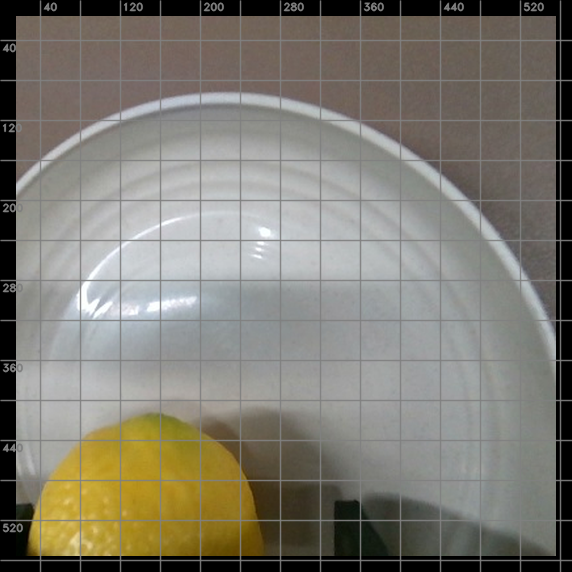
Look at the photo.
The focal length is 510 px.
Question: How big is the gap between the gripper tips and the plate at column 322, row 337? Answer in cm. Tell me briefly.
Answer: 7.0 cm in a straight line.

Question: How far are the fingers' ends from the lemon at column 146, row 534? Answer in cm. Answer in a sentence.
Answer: The lemon at column 146, row 534 is 4.7 cm away.

